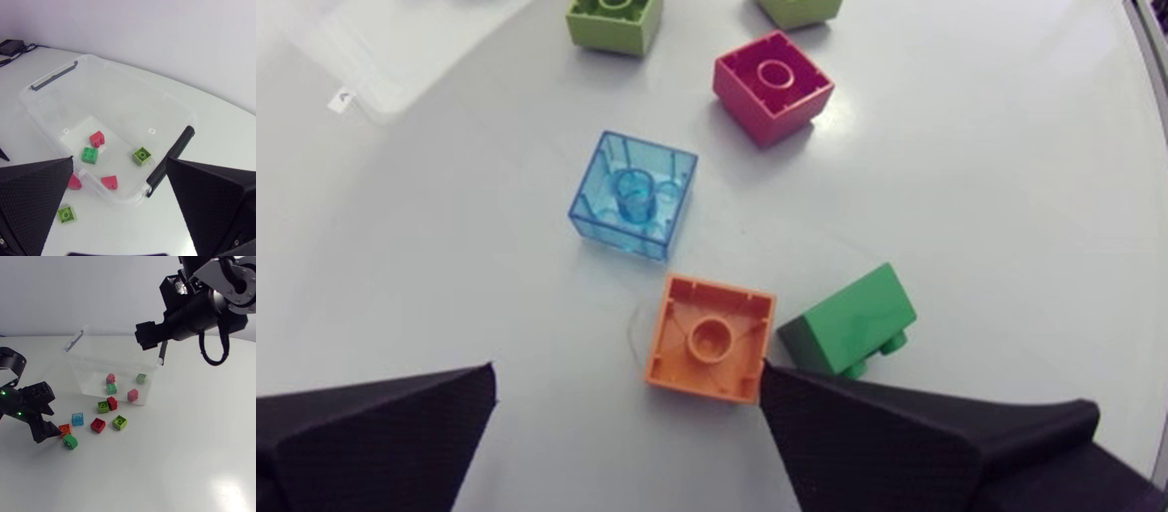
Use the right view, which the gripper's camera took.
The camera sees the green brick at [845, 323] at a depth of 12 cm.
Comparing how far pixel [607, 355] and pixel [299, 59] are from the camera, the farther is pixel [299, 59].
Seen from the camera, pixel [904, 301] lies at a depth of 12 cm.
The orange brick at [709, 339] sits 13 cm from the camera.
